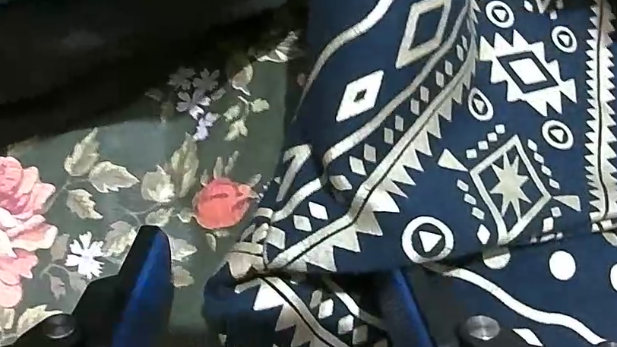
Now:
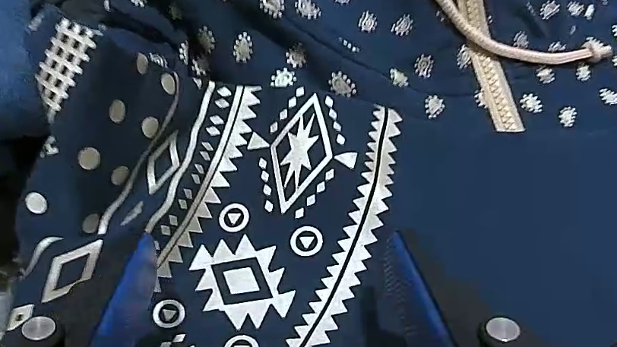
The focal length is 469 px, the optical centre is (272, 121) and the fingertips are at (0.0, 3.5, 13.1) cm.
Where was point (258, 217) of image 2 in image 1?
[521, 15]
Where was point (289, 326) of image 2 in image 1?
[583, 110]
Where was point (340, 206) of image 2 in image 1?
[581, 11]
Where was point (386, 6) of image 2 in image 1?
out of view
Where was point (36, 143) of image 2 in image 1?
out of view
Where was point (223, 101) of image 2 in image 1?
out of view
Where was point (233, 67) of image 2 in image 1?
out of view
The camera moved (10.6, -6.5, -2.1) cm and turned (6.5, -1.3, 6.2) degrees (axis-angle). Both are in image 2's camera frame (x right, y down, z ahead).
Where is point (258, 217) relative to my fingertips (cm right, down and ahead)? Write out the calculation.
Match in image 1: (521, 15)
Lens distortion: too large to triangulate
Estimated depth ≈ 17.8 cm
Right of the camera = (x - centre x) × depth / focal length = (258 - 272) × 17.8 / 469 = -0.5 cm
Down from the camera = (y - centre y) × depth / focal length = (217 - 121) × 17.8 / 469 = 3.6 cm
Offset = (right, down, depth) - fingertips = (-0.5, 3.6, 17.8) - (0.0, 3.5, 13.1) = (-0.5, 0.1, 4.7) cm
If I closed now, would that point be between the fingertips? no
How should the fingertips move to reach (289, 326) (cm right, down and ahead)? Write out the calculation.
Match in image 1: (583, 110)
Lens distortion: too large to triangulate
Estimated depth ≈ 15.2 cm
Right of the camera ≈ 0.6 cm
Down from the camera ≈ 7.2 cm
Offset = (right, down, depth) - fingertips = (0.6, 7.2, 15.2) - (0.0, 3.5, 13.1) = (0.6, 3.7, 2.1) cm
If I closed now, would that point be between the fingertips? no
